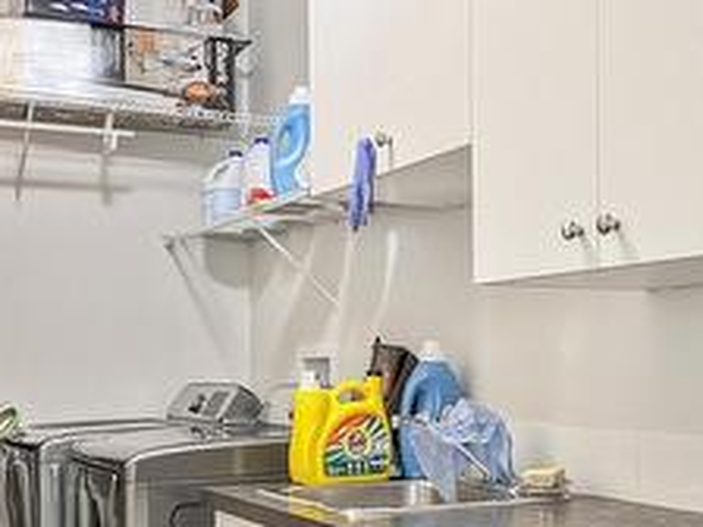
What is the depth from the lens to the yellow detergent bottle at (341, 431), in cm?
246.3
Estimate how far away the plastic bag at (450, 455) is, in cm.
235.9
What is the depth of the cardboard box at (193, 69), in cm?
343.0
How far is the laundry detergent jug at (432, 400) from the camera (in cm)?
254.7
